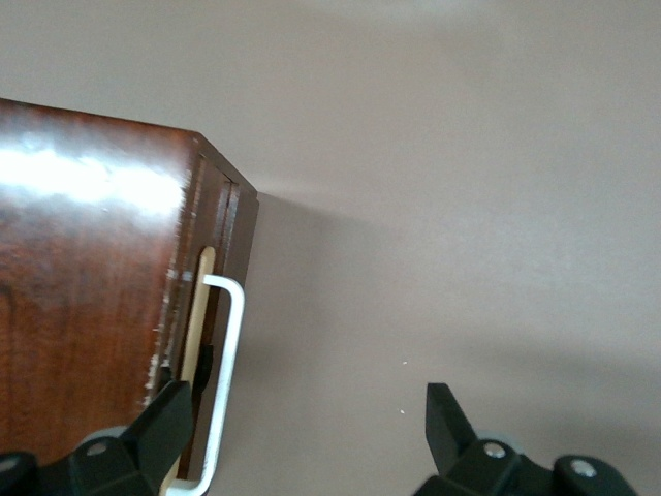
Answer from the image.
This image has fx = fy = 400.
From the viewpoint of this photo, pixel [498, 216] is 18.1 in away.
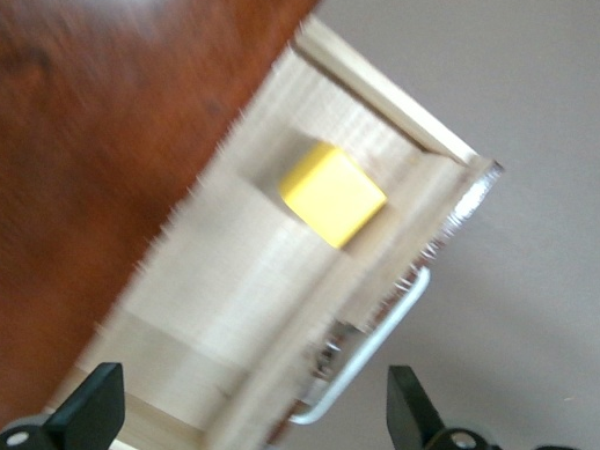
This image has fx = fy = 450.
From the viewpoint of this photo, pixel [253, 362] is 15.0 in away.
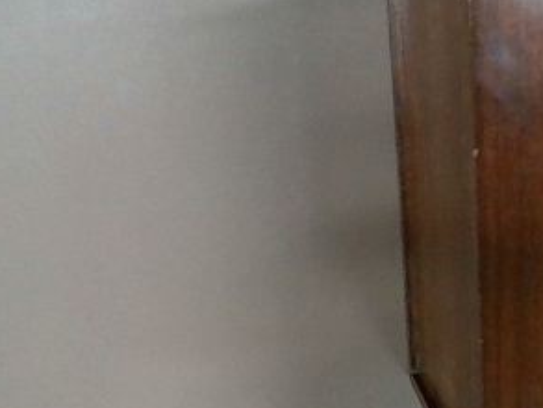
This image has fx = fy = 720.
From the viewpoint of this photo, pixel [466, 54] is 15.0 in away.
